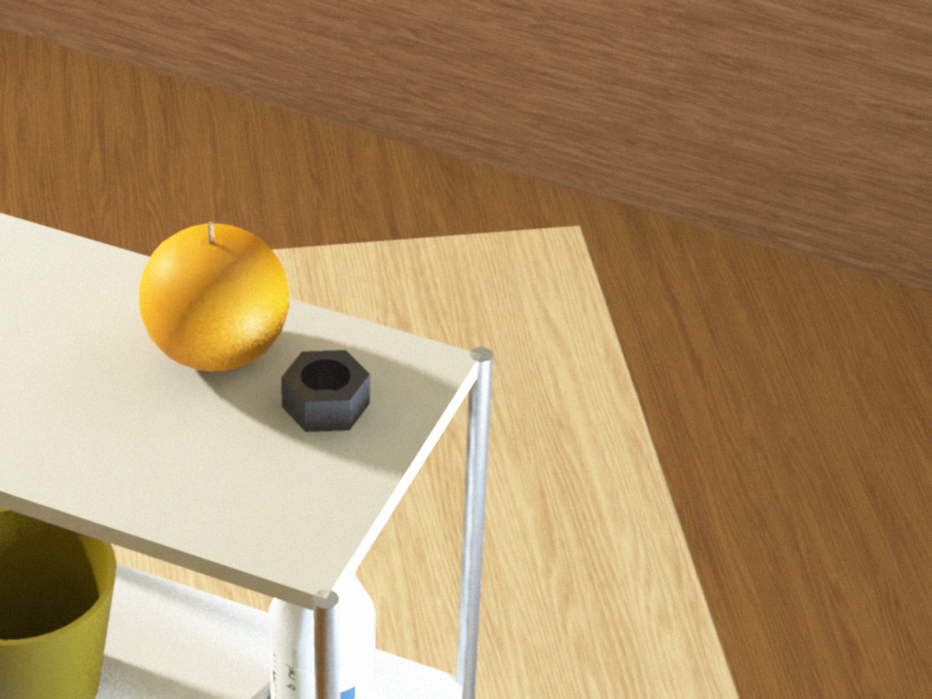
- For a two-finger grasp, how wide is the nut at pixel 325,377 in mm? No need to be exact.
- around 36 mm
